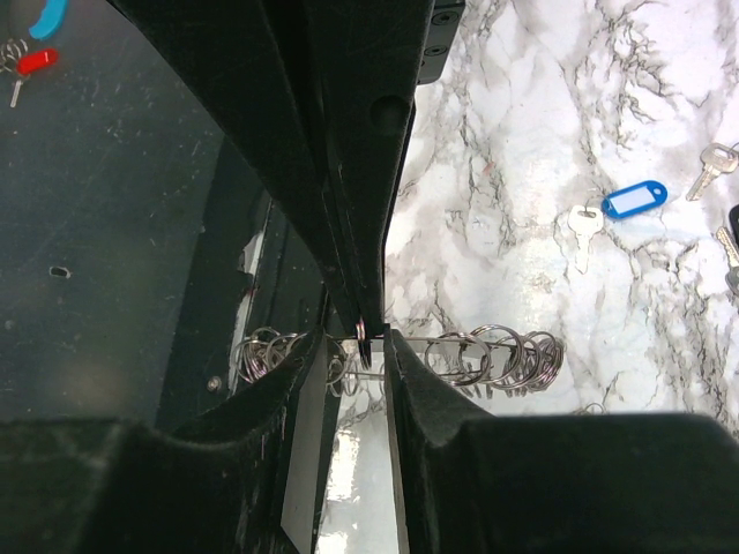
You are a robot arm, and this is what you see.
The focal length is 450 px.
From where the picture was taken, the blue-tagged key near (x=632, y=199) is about 345 millimetres away.
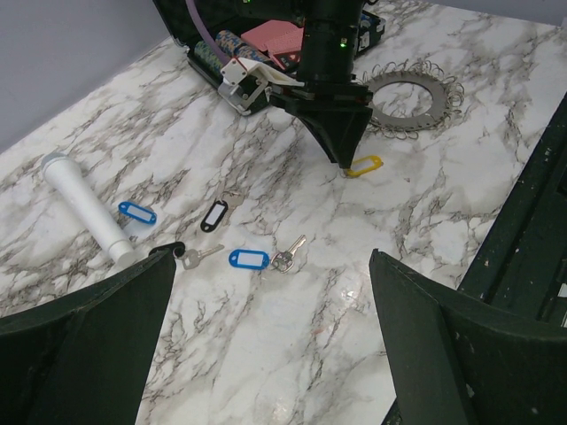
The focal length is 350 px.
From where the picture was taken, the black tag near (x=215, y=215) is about 445 millimetres away.
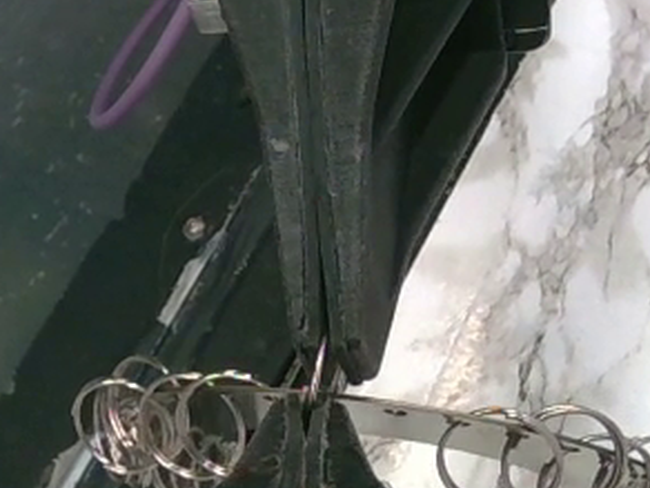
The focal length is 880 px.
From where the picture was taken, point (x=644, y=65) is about 412 millimetres away.
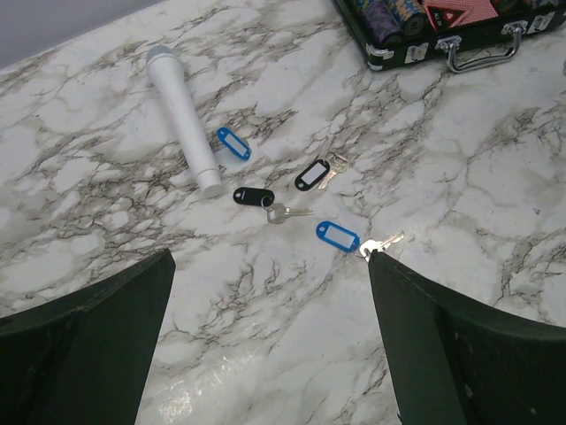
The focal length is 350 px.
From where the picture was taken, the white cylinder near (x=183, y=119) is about 416 millimetres away.
